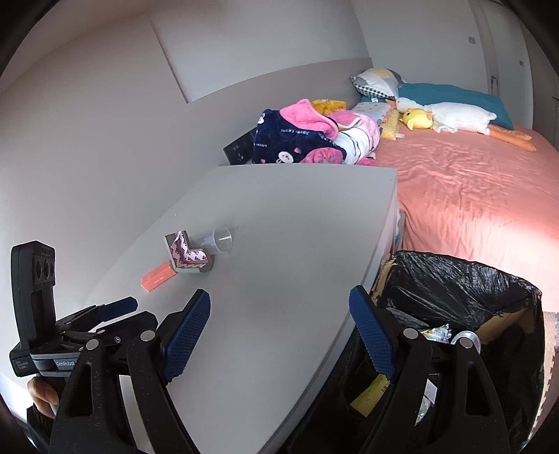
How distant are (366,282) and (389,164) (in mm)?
789

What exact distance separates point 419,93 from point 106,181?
191.0 centimetres

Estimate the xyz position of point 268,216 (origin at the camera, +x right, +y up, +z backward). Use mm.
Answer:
(-18, 29, -340)

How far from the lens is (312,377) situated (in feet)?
0.51

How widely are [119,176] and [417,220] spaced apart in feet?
2.98

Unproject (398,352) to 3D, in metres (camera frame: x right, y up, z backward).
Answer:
(0.046, -0.046, -0.065)

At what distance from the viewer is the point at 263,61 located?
63.7cm

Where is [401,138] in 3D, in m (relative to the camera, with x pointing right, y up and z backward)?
(0.681, 0.540, -0.976)

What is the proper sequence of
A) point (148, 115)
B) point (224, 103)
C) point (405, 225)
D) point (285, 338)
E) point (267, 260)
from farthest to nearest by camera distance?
point (405, 225), point (224, 103), point (148, 115), point (267, 260), point (285, 338)

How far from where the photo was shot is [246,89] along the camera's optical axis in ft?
2.01

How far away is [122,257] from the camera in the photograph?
42.3 centimetres

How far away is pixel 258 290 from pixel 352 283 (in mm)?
107

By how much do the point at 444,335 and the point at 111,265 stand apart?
761 mm

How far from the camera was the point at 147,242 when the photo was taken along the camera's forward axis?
0.43 m

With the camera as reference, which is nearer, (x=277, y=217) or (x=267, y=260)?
(x=267, y=260)

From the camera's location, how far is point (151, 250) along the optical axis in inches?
15.49

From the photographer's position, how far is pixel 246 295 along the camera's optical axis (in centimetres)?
24.3

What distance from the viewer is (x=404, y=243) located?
72.8 centimetres

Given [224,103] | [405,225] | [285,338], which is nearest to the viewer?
[285,338]

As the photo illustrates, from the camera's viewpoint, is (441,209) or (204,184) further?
(441,209)

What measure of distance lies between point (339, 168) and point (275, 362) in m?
0.34

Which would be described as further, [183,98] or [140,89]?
[183,98]

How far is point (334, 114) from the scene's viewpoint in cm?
73.7
